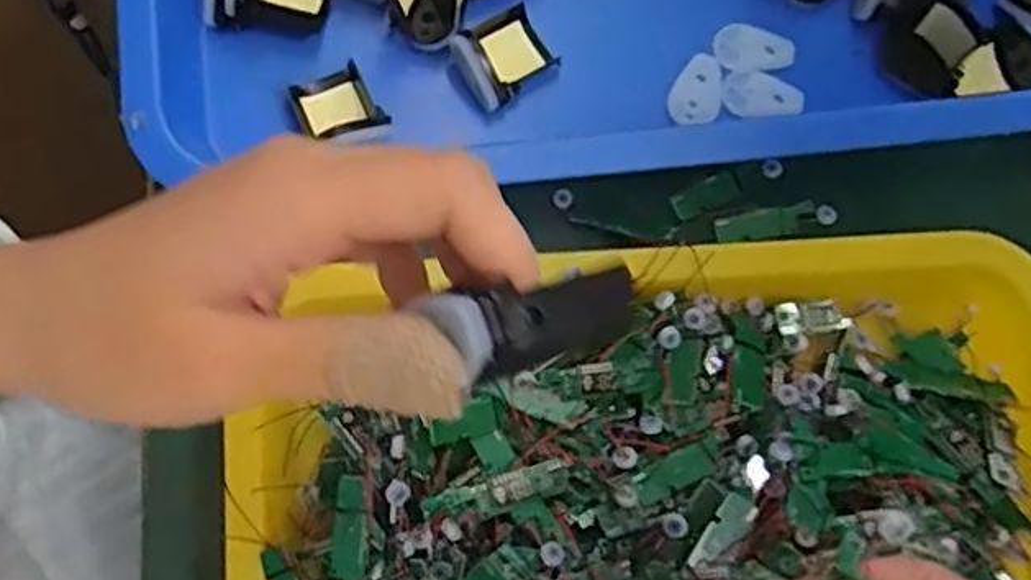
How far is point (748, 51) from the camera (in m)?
0.419
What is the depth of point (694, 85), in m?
0.411
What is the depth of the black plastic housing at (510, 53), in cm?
41.2
